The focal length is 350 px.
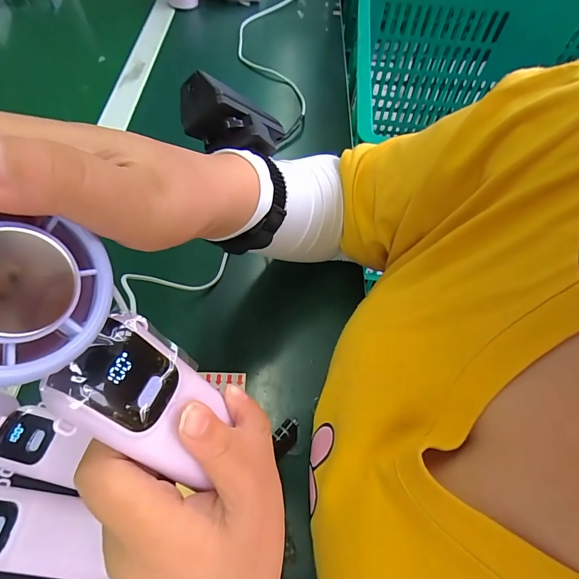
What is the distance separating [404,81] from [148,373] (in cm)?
82.1

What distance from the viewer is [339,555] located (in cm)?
19.3

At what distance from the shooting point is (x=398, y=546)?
0.174 m

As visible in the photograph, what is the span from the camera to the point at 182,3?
2.089 feet

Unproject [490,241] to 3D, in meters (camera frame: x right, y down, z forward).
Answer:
(0.104, -0.025, 0.189)

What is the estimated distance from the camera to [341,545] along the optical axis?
0.196 metres

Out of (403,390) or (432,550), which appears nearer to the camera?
(432,550)

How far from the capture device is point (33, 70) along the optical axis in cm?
98.3

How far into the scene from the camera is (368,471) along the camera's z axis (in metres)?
0.205

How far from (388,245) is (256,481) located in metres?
0.183

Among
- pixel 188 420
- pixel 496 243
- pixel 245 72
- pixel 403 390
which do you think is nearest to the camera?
pixel 188 420

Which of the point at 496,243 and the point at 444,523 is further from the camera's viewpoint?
the point at 496,243

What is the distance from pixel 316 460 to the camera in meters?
0.241

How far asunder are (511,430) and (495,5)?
0.740 m

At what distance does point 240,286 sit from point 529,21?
0.710 meters

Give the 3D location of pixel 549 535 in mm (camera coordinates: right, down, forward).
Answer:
(100, 95, 142)

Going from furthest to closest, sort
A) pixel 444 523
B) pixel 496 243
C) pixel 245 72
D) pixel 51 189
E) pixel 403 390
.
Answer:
1. pixel 245 72
2. pixel 403 390
3. pixel 496 243
4. pixel 444 523
5. pixel 51 189

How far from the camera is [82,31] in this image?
3.881ft

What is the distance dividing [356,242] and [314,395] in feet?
0.437

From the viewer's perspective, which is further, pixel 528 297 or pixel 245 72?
pixel 245 72

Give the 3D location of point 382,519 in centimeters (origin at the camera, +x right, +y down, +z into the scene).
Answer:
(4.7, 11.8, 18.6)

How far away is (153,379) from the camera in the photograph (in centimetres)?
13.8

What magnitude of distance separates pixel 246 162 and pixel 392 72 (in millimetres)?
688
